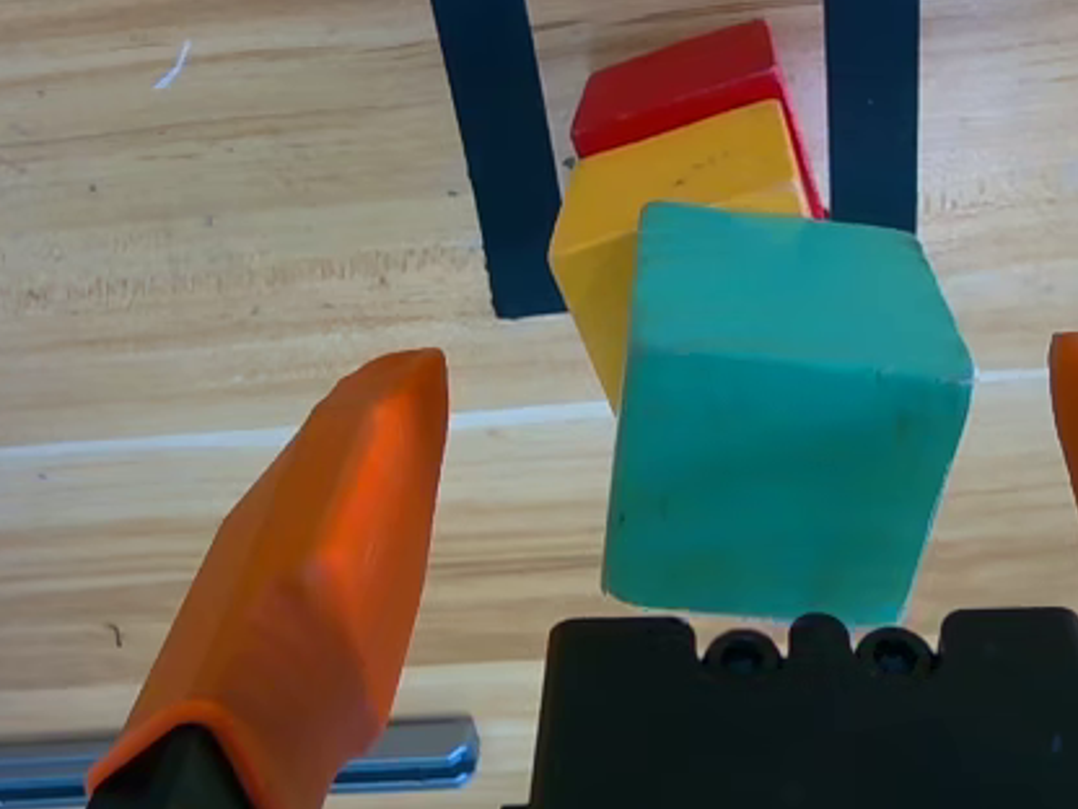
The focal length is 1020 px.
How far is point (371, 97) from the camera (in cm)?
22.4
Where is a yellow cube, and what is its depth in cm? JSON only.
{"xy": [732, 159], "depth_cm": 16.1}
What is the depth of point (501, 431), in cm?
26.8
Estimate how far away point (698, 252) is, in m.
0.130
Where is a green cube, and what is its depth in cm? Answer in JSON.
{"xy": [796, 395], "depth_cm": 11.4}
